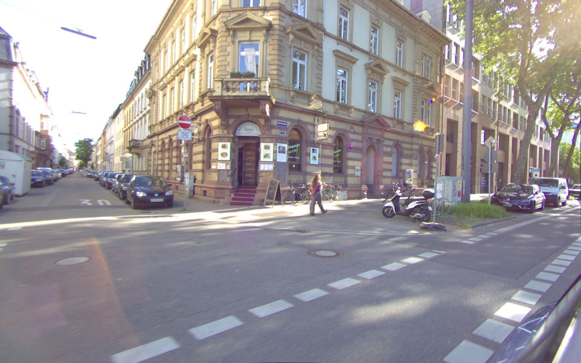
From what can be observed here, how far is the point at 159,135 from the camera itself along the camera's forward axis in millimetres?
27131

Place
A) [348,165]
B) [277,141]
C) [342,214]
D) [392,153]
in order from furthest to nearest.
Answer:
[392,153], [348,165], [277,141], [342,214]

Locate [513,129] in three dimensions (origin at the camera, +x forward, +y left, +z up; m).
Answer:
(39.11, -29.49, 6.12)

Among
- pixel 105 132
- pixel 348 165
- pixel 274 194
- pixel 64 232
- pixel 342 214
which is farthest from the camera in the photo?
pixel 105 132

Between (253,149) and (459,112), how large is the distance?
72.5 ft

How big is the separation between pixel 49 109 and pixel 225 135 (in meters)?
59.8

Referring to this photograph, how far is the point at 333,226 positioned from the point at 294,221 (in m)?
1.41

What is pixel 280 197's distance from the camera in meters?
14.4

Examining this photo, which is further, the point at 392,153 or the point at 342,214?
the point at 392,153

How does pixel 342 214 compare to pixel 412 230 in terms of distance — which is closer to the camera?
pixel 412 230

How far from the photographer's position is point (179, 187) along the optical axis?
21.2 metres

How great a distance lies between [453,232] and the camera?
344 inches

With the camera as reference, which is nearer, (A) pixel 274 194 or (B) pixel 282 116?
(A) pixel 274 194

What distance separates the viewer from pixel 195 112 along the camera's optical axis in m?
17.7

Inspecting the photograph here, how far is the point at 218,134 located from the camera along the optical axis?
601 inches

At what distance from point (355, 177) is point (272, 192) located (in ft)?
23.4

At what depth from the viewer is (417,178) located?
78.5 feet

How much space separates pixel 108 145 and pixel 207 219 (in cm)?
7342

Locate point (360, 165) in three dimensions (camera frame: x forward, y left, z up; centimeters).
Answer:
(1941, -479, 82)

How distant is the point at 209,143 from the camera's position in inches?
682

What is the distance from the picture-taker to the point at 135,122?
3847cm

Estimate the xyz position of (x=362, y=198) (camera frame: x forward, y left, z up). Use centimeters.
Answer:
(1858, -471, -123)

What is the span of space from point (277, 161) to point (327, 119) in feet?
14.9
